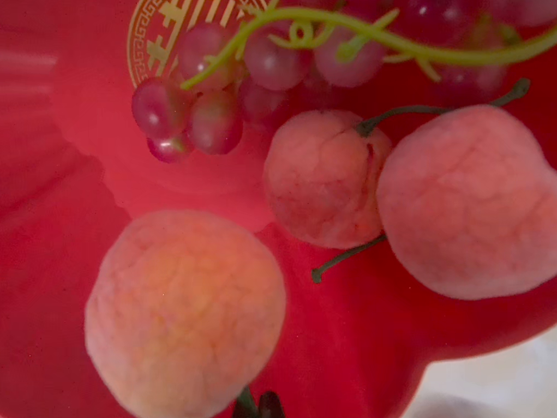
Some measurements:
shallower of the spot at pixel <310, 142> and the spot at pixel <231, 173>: spot at pixel <310, 142>
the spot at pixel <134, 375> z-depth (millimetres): 67
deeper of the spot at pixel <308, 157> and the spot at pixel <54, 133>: spot at pixel <54, 133>
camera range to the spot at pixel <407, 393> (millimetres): 99
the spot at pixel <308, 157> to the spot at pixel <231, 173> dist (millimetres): 53
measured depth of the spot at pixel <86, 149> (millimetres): 151
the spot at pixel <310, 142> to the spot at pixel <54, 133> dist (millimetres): 116
